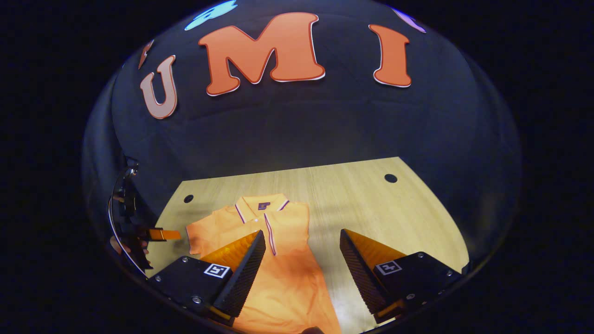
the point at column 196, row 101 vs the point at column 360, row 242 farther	The point at column 196, row 101
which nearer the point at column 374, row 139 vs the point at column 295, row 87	The point at column 295, row 87
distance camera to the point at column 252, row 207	44.4 cm
